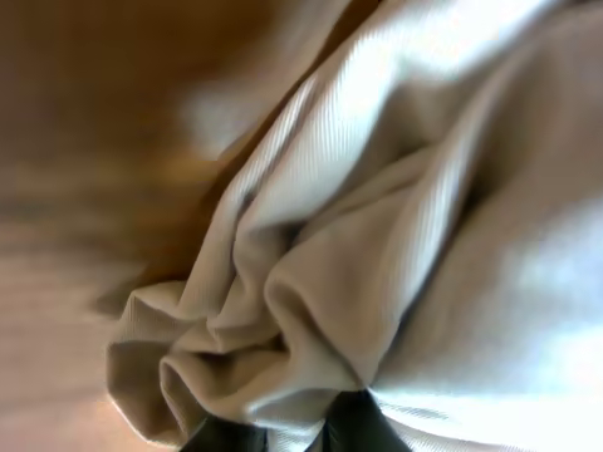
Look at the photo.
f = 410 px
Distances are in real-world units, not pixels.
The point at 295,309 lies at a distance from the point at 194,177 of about 3.4 cm.
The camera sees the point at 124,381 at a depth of 10.2 cm.
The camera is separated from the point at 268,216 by 7.0 cm.
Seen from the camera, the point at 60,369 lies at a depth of 9.8 cm.
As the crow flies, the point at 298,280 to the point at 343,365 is 1.9 cm.
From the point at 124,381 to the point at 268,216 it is 6.5 cm.
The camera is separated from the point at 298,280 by 8.0 cm.
